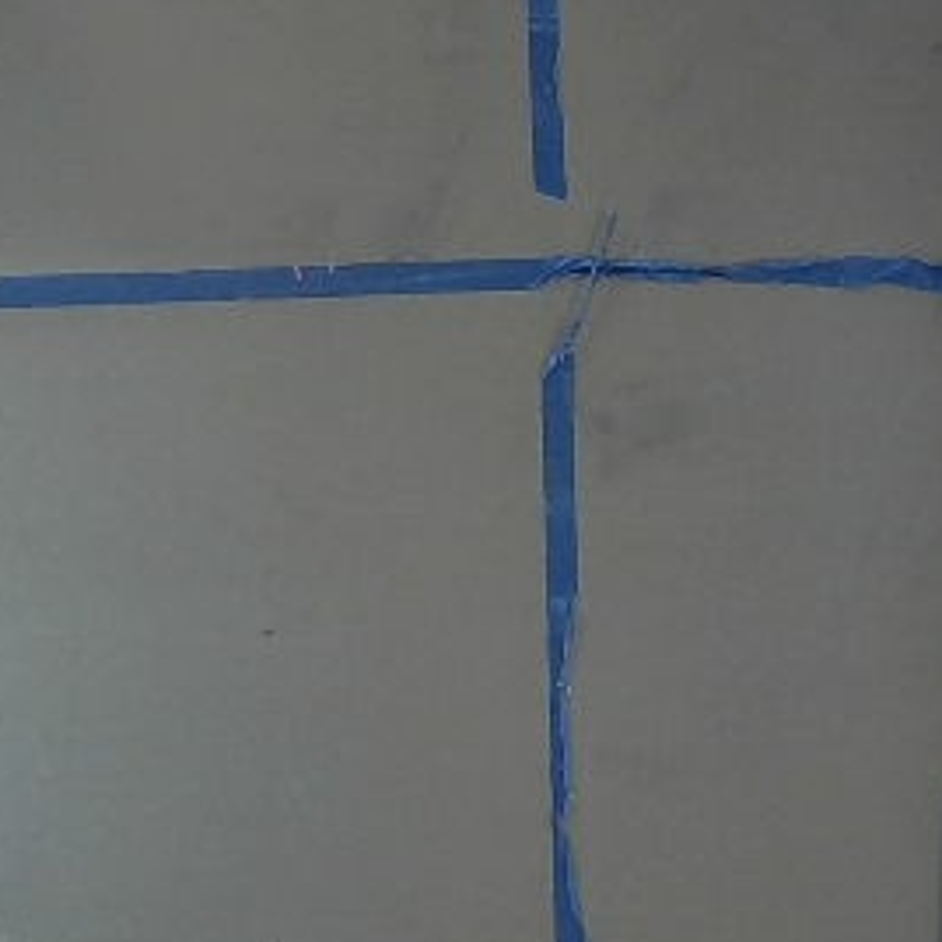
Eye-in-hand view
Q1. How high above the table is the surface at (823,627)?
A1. It's 0.0 cm up.

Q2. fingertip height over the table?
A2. I'd estimate 34.4 cm.

